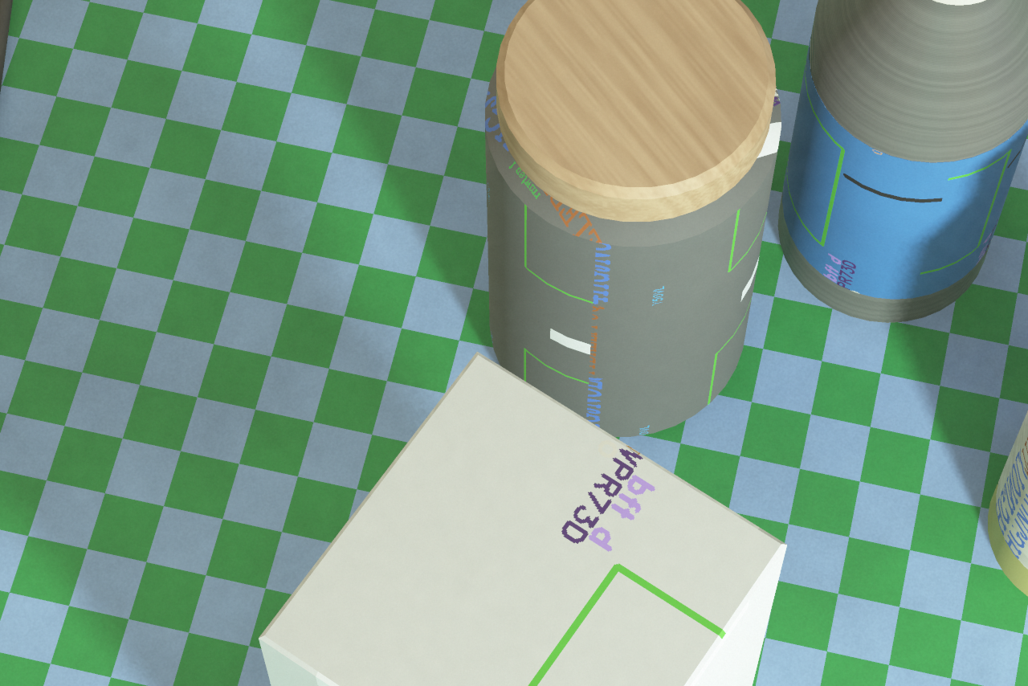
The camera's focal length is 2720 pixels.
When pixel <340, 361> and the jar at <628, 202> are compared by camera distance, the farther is pixel <340, 361>.
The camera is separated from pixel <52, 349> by 30 inches.
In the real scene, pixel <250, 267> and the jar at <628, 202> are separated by 7 inches, point to point.
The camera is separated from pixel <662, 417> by 29 inches.
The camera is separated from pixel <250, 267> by 30 inches.
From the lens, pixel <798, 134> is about 28 inches away.
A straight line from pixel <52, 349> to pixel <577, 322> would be 6 inches long.
